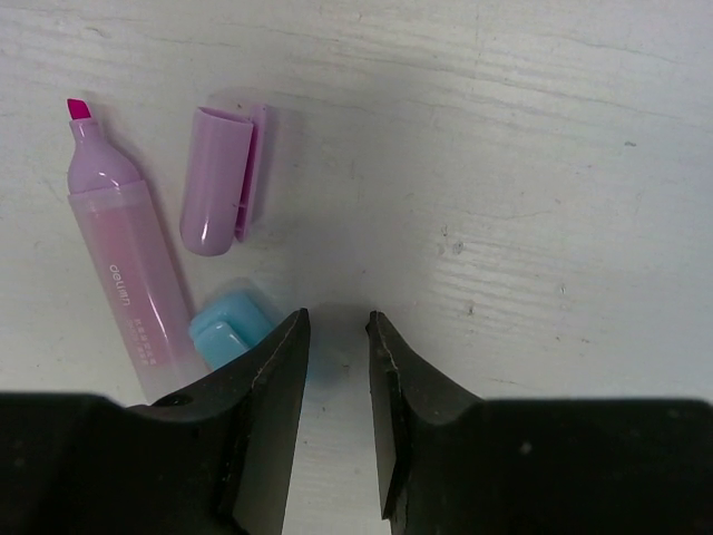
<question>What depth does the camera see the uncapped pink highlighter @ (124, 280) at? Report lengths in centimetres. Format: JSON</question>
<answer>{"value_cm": 14.0}</answer>
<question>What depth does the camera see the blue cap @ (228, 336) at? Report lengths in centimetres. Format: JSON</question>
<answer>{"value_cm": 14.0}</answer>
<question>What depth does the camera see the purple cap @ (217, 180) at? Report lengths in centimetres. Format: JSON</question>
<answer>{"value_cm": 12.0}</answer>
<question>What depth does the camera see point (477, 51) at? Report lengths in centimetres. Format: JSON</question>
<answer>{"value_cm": 12.2}</answer>
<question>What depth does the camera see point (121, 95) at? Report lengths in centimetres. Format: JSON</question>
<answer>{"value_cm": 13.1}</answer>
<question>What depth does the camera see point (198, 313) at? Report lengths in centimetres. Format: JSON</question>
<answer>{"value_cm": 15.4}</answer>
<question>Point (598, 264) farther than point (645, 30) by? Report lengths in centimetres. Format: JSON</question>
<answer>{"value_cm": 2.2}</answer>
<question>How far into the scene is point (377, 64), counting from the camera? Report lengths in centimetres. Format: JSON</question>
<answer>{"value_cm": 12.4}</answer>
